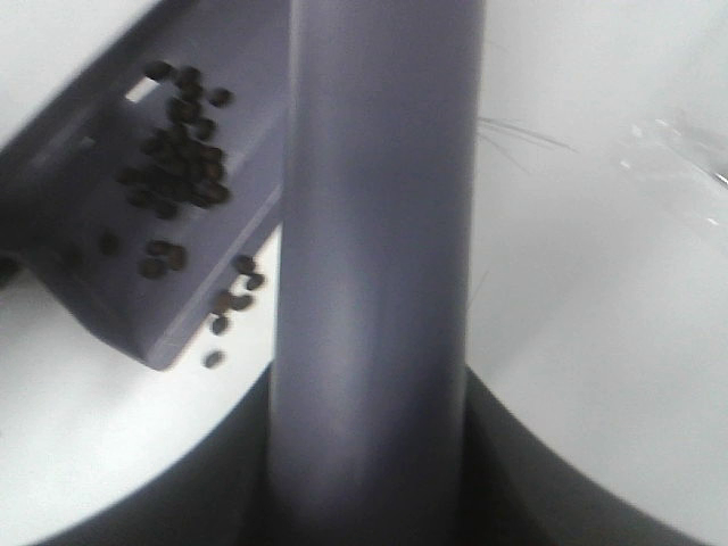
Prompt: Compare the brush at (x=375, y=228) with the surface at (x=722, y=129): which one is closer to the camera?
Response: brush at (x=375, y=228)

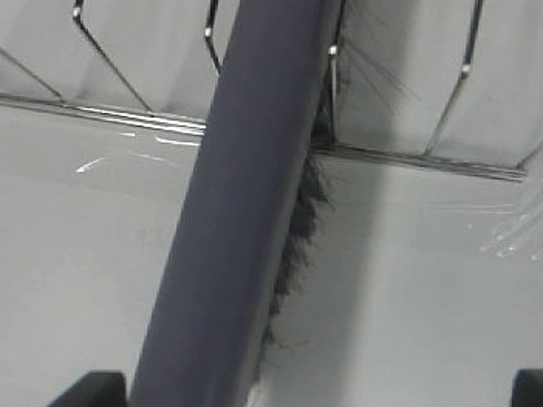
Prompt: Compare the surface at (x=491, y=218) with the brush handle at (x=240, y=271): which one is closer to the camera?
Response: brush handle at (x=240, y=271)

